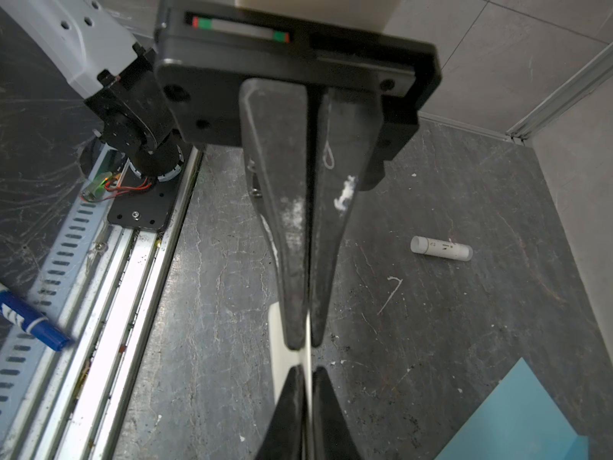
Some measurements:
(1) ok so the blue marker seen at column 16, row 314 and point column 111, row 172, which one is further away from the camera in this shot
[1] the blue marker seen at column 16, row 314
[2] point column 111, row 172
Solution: [2] point column 111, row 172
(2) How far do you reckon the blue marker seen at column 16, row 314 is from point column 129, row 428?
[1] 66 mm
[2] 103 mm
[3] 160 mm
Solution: [3] 160 mm
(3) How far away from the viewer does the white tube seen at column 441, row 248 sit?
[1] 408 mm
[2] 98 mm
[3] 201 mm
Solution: [1] 408 mm
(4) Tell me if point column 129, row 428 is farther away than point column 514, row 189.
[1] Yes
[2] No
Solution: [2] No
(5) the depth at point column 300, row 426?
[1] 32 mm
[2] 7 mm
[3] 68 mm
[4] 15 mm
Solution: [3] 68 mm
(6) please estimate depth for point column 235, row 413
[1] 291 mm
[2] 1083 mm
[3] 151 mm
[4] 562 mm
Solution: [1] 291 mm
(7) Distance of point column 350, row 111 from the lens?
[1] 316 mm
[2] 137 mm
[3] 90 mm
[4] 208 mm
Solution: [3] 90 mm
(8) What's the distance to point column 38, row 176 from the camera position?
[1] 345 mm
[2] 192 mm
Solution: [1] 345 mm
